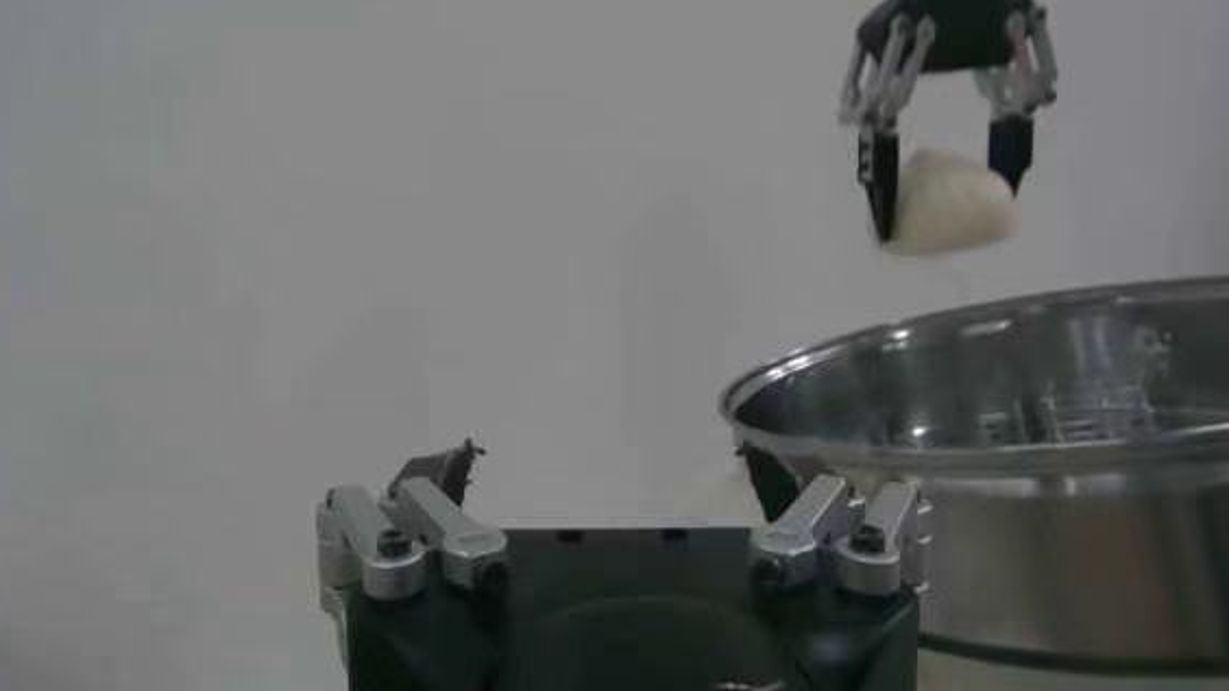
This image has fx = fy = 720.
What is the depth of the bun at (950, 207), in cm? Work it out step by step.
True size ≈ 6.4 cm
Endpoints: (897, 197), (1015, 221)
Apparent size = sqrt((1015 - 897)^2 + (221 - 197)^2) = 120 px
Depth = focal length * true size / apparent size = 720 * 6.4 / 120 = 38.4 cm
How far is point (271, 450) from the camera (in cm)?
60.5
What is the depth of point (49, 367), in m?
0.576
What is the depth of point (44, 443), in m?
0.579
